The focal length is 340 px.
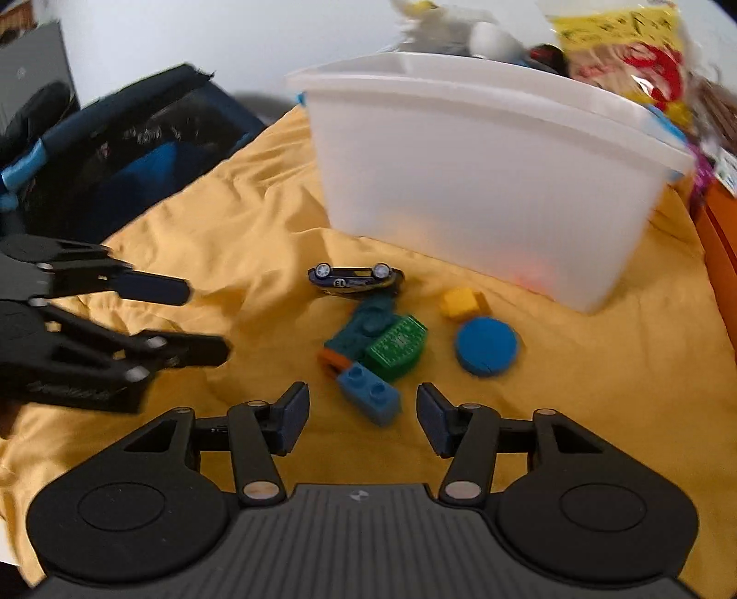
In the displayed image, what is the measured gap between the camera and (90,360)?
99 millimetres

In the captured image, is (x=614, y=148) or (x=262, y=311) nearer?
(x=614, y=148)

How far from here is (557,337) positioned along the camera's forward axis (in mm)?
203

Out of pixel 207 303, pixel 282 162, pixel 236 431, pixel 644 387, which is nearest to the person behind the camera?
pixel 236 431

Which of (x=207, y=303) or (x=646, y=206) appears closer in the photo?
(x=646, y=206)

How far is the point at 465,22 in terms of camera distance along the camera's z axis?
0.428 metres

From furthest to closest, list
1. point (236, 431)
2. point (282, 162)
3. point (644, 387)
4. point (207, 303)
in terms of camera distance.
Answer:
1. point (282, 162)
2. point (207, 303)
3. point (644, 387)
4. point (236, 431)

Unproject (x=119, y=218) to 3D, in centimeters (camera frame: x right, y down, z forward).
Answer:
(-46.7, -17.3, 51.3)

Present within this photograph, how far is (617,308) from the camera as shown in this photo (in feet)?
0.692

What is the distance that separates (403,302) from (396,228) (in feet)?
0.213

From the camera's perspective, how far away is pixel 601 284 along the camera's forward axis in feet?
0.632

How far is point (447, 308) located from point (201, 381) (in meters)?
0.165

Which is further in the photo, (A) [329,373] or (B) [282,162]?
(B) [282,162]

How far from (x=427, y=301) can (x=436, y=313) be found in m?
0.011

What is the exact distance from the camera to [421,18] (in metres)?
0.416

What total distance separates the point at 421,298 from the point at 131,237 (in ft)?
1.034

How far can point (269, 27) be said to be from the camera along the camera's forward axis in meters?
0.677

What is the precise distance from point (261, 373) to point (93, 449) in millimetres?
131

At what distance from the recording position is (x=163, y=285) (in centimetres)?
18.2

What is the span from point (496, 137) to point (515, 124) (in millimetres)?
15

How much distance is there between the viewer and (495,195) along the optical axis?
19.3 centimetres

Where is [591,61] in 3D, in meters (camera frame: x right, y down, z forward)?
(0.361, -0.397, 0.348)

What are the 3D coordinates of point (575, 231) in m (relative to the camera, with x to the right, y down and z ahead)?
(0.129, -0.048, 0.179)
